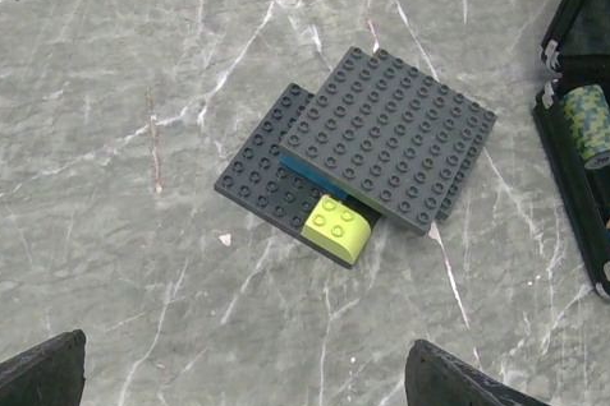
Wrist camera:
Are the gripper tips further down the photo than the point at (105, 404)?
nope
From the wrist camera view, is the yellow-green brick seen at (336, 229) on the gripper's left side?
nope
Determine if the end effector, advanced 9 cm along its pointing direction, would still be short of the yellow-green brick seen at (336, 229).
yep
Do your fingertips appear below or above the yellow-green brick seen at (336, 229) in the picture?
below
